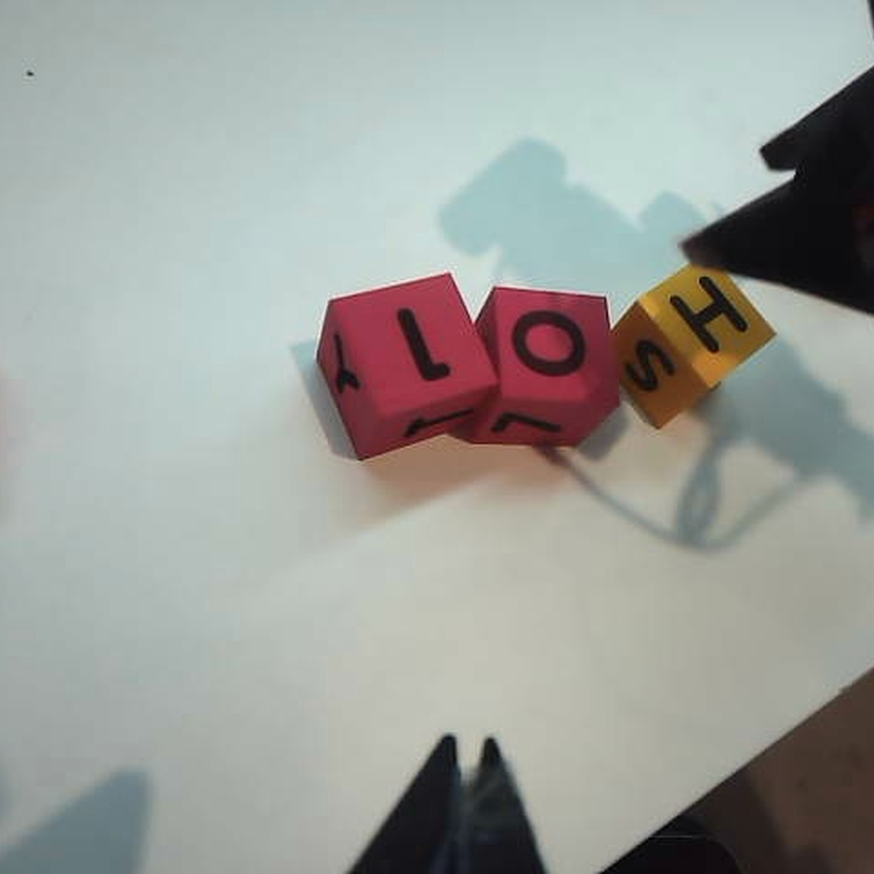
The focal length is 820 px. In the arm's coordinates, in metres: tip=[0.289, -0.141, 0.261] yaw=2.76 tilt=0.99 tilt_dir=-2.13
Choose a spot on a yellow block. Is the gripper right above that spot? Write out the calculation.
Yellow block: pixel (691, 328)
Going straight down, the gripper lands at: (342, 822)
Offset right in the image ≈ 0.110 m
Offset up in the image ≈ 0.182 m
Image right, in the arm's axes = (cos(yaw), sin(yaw)) = (cos(2.76), sin(2.76)) = (-0.928, 0.372)
Image up, in the arm's axes = (-sin(yaw), cos(yaw)) = (-0.372, -0.928)
Move = offset right · image right + offset up · image up = 0.110 · (-0.928, 0.372) + 0.182 · (-0.372, -0.928) = (-0.170, -0.128) m
New position = tip + move = (0.289, -0.141) + (-0.170, -0.128) = (0.119, -0.269) m
Length of the move = √((-0.170)² + (-0.128)²) = 0.213 m
Lined up (within 0.02 m)? 0.213 ≥ 0.02, so no
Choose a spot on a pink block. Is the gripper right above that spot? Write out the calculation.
Pink block: pixel (405, 363)
Going straight down, the gripper lands at: (342, 822)
Offset right in the image ≈ -0.001 m
Offset up in the image ≈ 0.147 m
Image right, in the arm's axes = (cos(yaw), sin(yaw)) = (cos(2.76), sin(2.76)) = (-0.928, 0.372)
Image up, in the arm's axes = (-sin(yaw), cos(yaw)) = (-0.372, -0.928)
Move = offset right · image right + offset up · image up = -0.001 · (-0.928, 0.372) + 0.147 · (-0.372, -0.928) = (-0.054, -0.137) m
New position = tip + move = (0.289, -0.141) + (-0.054, -0.137) = (0.235, -0.278) m
Length of the move = √((-0.054)² + (-0.137)²) = 0.147 m
Lined up (within 0.02 m)? 0.147 ≥ 0.02, so no
